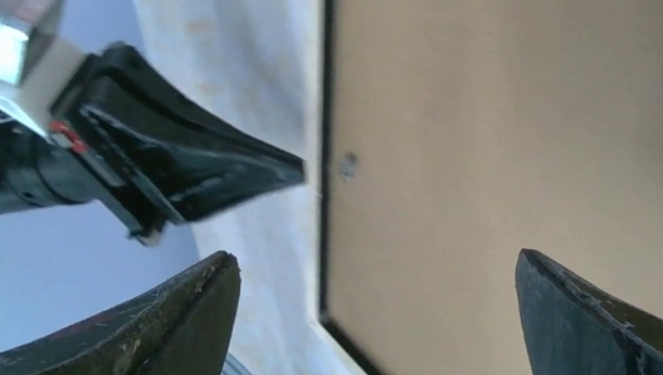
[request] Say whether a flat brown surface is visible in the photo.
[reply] Yes, a flat brown surface is visible.
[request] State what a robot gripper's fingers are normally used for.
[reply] They are normally used to grasp and hold objects.
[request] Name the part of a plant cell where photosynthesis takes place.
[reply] The chloroplast.
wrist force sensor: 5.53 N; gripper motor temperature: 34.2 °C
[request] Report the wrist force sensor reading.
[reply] The wrist force sensor reads 5.53 N.
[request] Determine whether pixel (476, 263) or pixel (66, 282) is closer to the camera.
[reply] pixel (476, 263)
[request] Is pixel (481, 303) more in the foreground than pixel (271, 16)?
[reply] yes
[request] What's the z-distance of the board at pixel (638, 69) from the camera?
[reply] about 0.160 m
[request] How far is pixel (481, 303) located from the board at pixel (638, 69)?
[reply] about 0.130 m
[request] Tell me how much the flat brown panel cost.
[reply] Can't tell from the photo.
